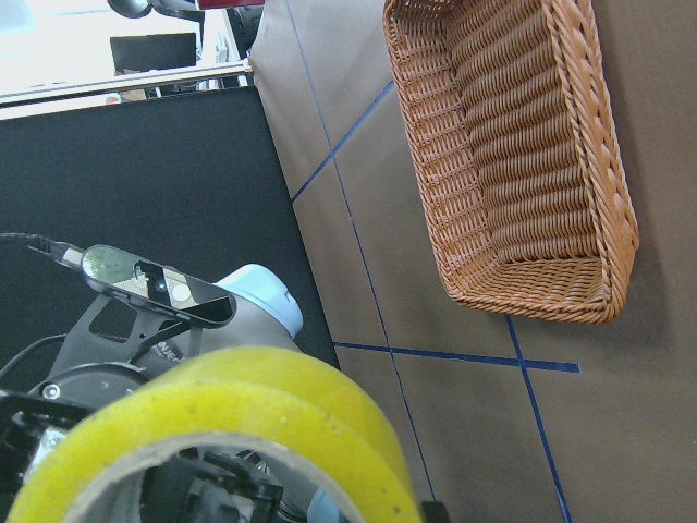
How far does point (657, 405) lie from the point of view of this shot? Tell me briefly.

Measured from the camera, point (657, 405) is 0.429 metres away.

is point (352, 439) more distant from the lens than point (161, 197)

no

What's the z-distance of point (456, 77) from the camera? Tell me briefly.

Point (456, 77) is at a depth of 0.548 metres.

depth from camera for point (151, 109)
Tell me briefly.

The range from the camera to point (151, 109) is 1.294 metres.

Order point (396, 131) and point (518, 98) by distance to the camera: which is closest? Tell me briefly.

Of point (396, 131) and point (518, 98), the camera is closer to point (518, 98).

